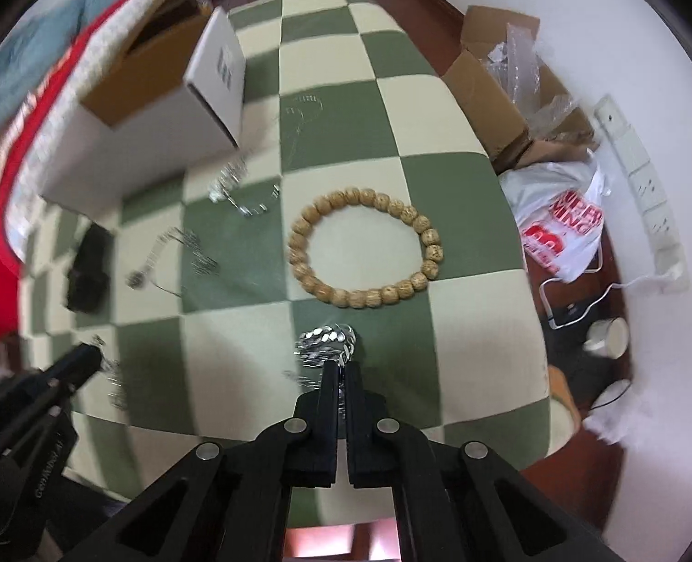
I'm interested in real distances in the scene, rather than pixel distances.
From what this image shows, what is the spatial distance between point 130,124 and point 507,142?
61.7cm

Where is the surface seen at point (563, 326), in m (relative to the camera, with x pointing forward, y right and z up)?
(0.505, 0.503, -0.096)

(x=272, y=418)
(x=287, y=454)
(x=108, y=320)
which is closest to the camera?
(x=287, y=454)

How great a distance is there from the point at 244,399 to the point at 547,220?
0.562 m

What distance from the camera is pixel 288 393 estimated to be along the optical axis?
14.4 cm

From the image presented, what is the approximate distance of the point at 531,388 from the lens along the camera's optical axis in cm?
13.1

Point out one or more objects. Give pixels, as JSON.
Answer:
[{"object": "heavy curb chain", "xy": [326, 343]}]

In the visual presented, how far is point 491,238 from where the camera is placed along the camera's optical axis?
148mm

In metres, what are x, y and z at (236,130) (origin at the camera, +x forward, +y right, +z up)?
(0.169, -0.076, 0.108)

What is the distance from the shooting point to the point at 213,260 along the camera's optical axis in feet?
0.528

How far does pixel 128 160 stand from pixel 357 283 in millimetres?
182

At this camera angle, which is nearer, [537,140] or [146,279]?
[146,279]

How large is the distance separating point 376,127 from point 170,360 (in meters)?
0.204

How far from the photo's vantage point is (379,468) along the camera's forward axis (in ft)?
0.208

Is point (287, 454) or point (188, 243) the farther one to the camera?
point (188, 243)

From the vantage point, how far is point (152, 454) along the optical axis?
14.3cm

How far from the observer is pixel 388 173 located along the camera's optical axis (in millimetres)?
160

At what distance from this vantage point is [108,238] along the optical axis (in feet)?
0.579
